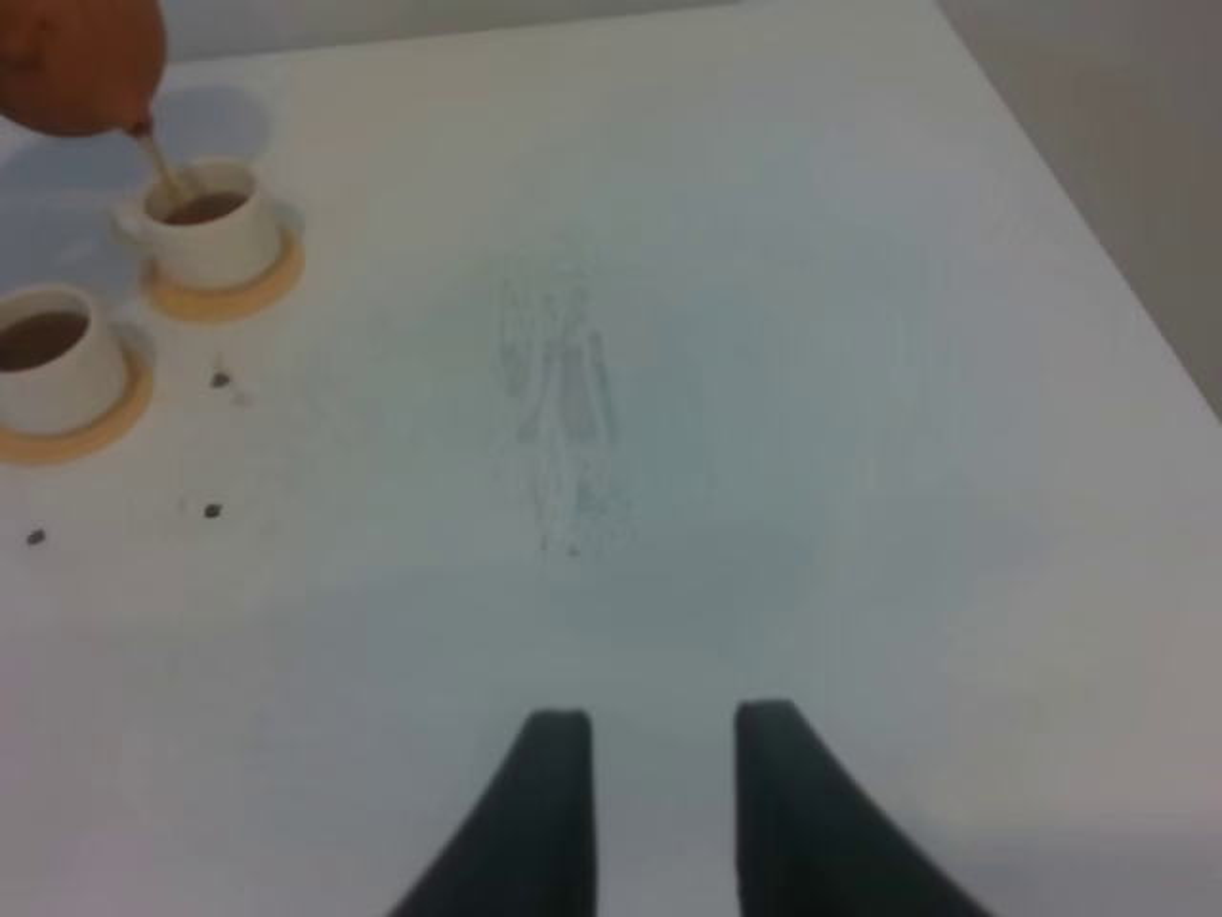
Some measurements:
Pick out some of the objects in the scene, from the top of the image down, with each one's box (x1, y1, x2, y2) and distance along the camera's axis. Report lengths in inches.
- white coffee cup: [113, 159, 283, 290]; 20.0 in
- round wooden coaster: [145, 229, 304, 323]; 20.6 in
- white coffee cup: [0, 285, 128, 436]; 17.5 in
- round wooden coaster: [0, 348, 153, 466]; 18.8 in

